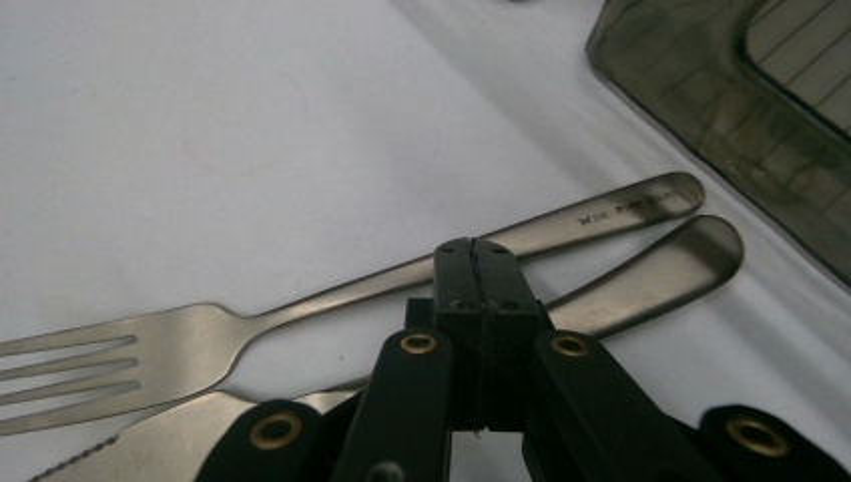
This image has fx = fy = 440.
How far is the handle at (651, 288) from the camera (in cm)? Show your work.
Physical size ~ 1.5 cm
Edge pixels: (633, 258), (665, 311)
Size in pixels = sqrt((665 - 633)**2 + (311 - 258)**2) = 62 px
Distance from the camera = focal length * physical size / size in pixels = 440 * 1.5 / 62 = 10.6 cm
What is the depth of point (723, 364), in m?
0.106
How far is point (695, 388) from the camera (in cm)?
10.4
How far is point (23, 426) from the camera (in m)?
0.108
